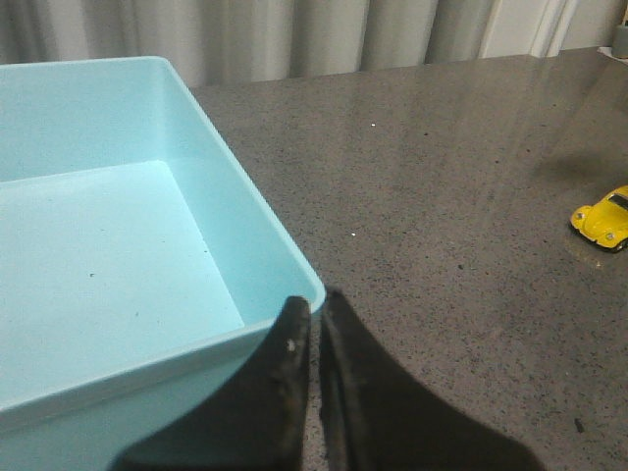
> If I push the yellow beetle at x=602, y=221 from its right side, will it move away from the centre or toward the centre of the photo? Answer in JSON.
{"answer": "toward the centre"}
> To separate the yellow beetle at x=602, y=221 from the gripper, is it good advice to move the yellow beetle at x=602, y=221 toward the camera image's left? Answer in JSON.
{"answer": "no"}
